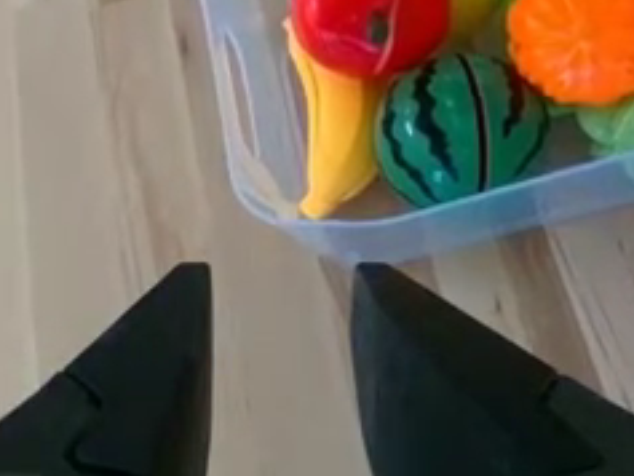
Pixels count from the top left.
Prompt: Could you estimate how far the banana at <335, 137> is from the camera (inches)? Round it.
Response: Around 13 inches.

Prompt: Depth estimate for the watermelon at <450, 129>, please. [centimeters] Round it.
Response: 31 centimeters from the camera.

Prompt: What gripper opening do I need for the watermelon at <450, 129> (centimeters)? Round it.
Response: 6 centimeters or so.

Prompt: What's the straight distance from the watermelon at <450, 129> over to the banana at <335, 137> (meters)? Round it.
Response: About 0.05 meters.

